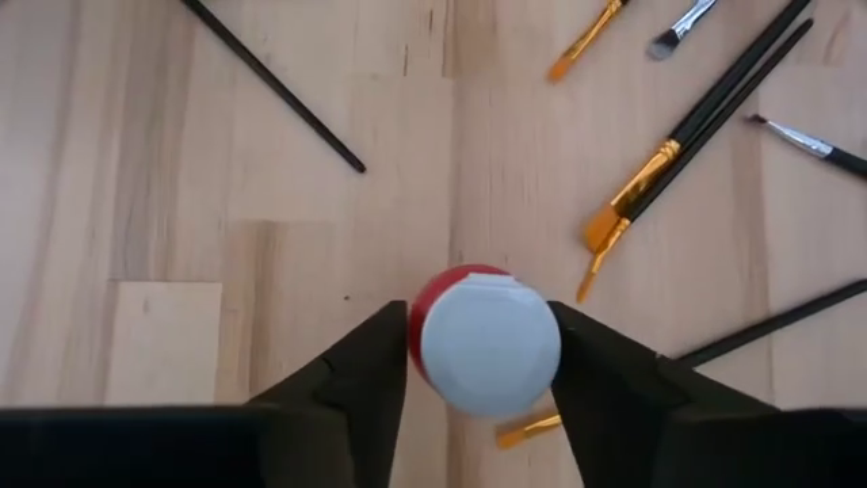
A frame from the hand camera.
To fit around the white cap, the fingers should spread 3 centimeters.
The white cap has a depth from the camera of 8 centimeters.
